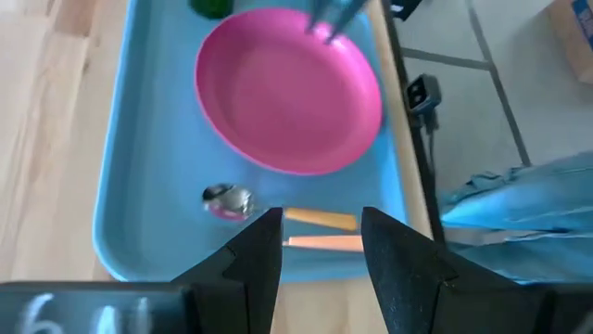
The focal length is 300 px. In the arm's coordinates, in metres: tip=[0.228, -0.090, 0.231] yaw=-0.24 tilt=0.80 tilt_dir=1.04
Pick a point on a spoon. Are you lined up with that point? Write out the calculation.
Spoon: at (227, 199)
Spot straight below the gripper: (245, 273)
Error right in the picture ≈ -0.028 m
Error up in the picture ≈ 0.077 m
Picture right, in the arm's axes = (cos(yaw), sin(yaw)) = (cos(-0.24), sin(-0.24)) = (0.971, -0.238)
Picture up, in the arm's axes = (-sin(yaw), cos(yaw)) = (0.238, 0.971)
Move = error right × picture right + error up × picture up = -0.028 × (0.971, -0.238) + 0.077 × (0.238, 0.971) = (-0.009, 0.081) m
Goal = tip + move = (0.228, -0.090) + (-0.009, 0.081) = (0.219, -0.009) m
Length of the move = √((-0.009)² + 0.081²) = 0.081 m
Lined up (within 0.02 m)? 0.081 ≥ 0.02, so no
